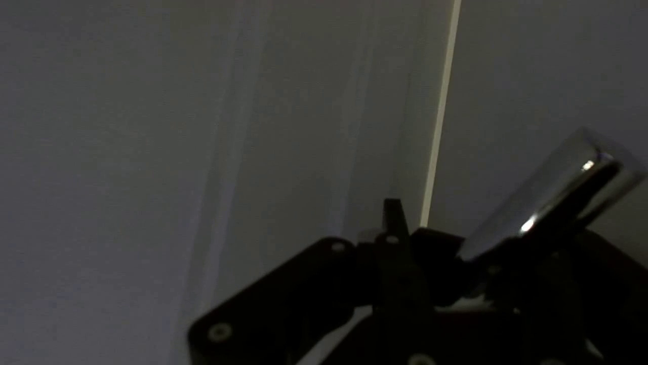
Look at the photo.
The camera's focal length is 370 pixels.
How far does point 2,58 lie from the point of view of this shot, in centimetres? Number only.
25
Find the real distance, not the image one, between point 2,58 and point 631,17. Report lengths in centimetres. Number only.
35
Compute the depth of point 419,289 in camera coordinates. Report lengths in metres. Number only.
0.09
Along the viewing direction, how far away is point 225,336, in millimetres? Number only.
84
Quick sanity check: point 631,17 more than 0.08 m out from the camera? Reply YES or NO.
YES
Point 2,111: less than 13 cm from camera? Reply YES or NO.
NO
